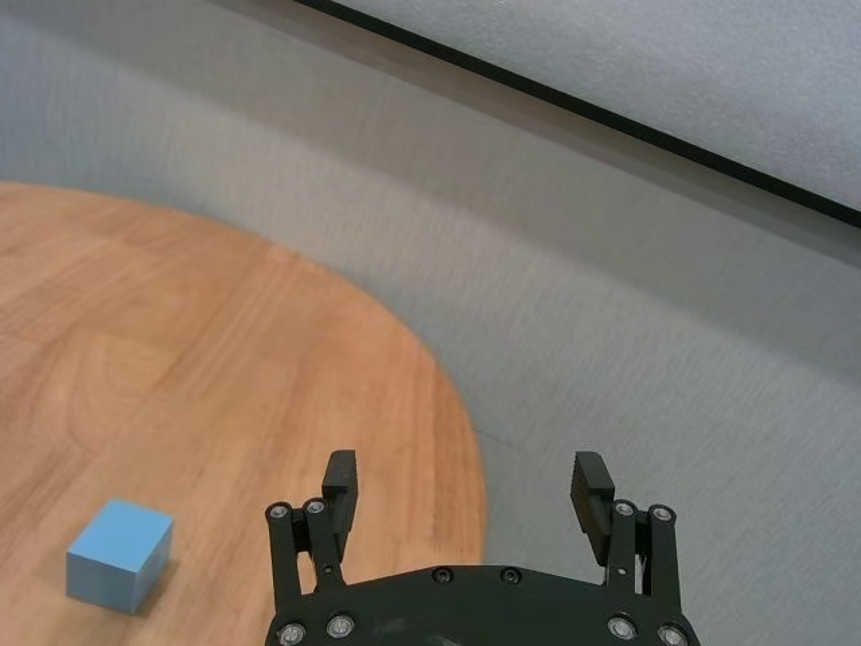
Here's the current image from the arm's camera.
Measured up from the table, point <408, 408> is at 0.0 centimeters.
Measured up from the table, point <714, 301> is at 12.6 centimeters.
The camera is 24.4 centimeters above the table.
